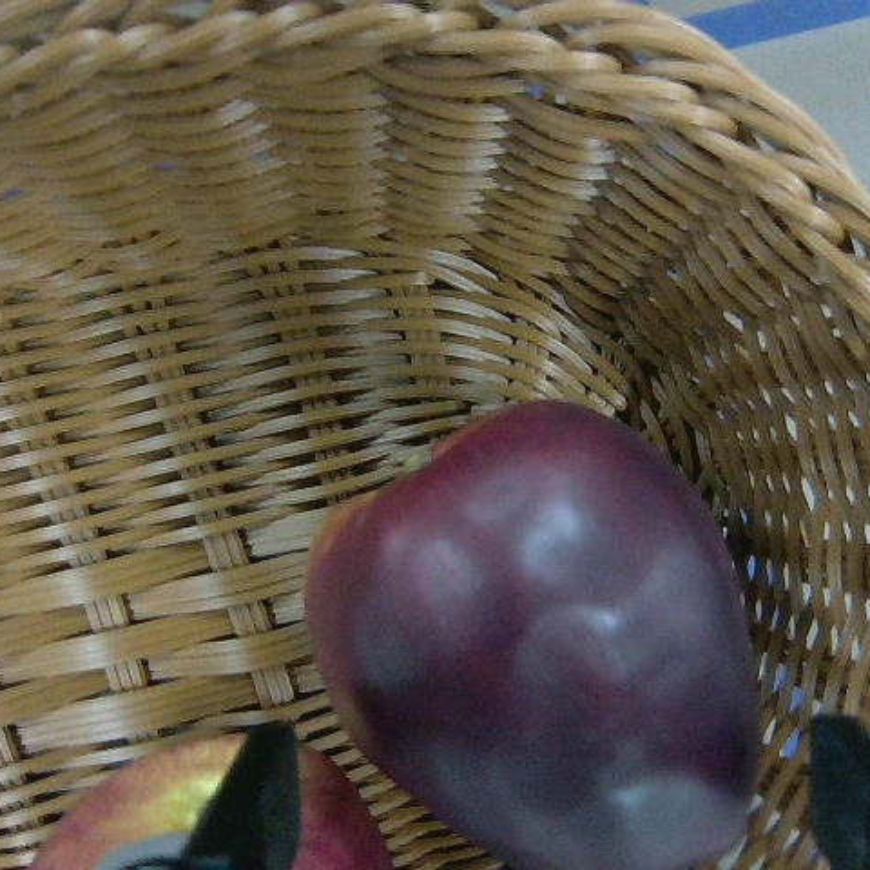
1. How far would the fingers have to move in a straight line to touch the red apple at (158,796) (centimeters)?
approx. 8 cm
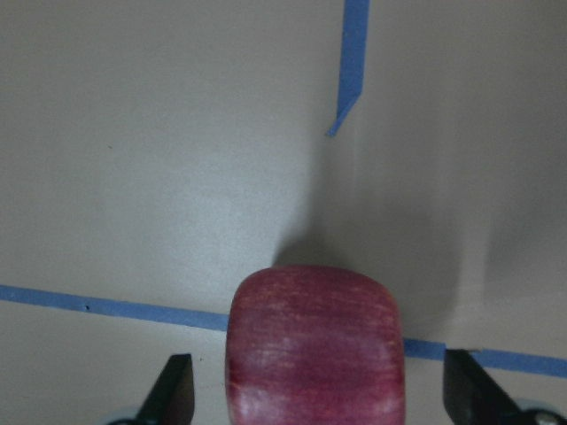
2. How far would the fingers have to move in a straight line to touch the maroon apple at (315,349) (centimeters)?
approx. 3 cm
